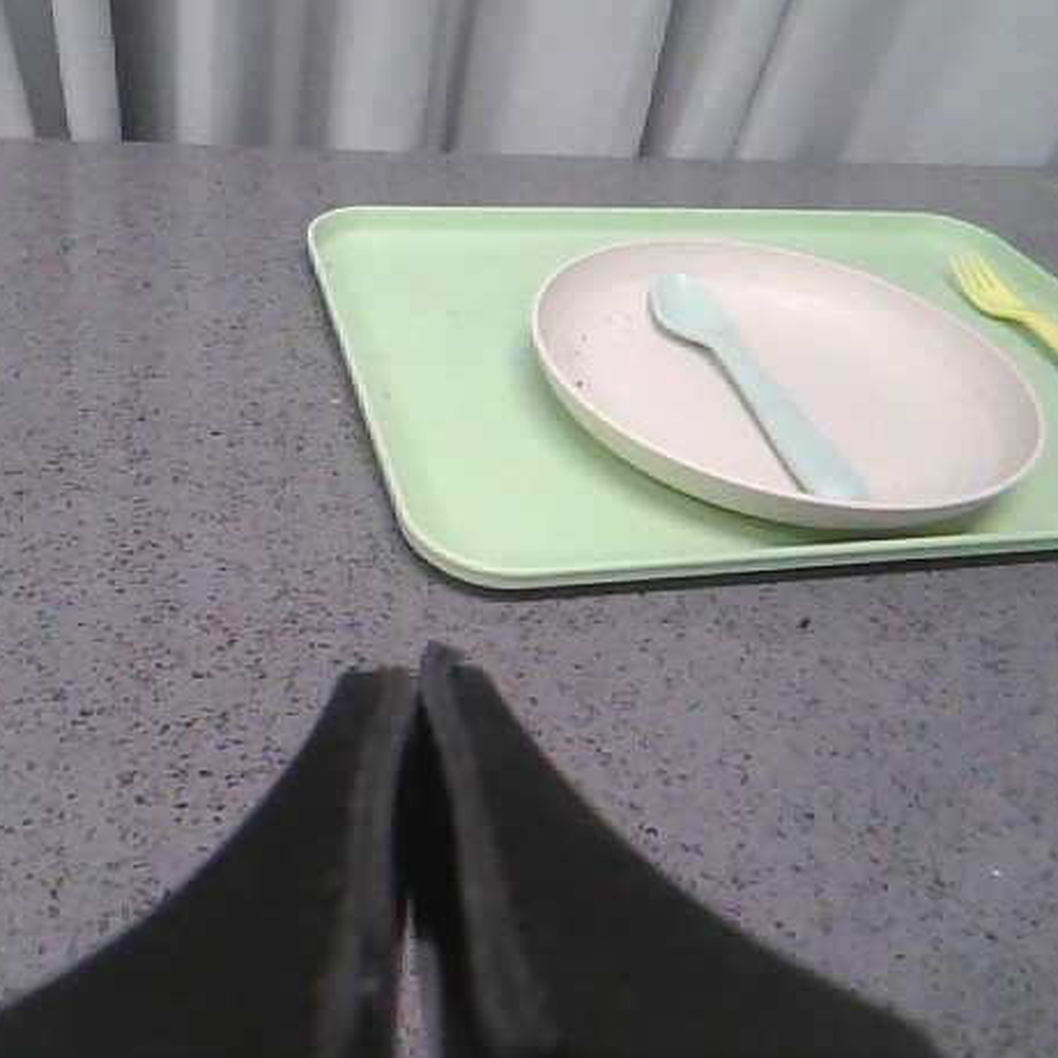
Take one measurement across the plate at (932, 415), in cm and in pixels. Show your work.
Real size: about 19.2 cm
Opposite edges: (534, 311), (1034, 461)
Size in the image = sqrt((1034 - 534)^2 + (461 - 311)^2) = 522 px
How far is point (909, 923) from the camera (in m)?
0.283
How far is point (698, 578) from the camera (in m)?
0.378
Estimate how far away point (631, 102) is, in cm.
67.7
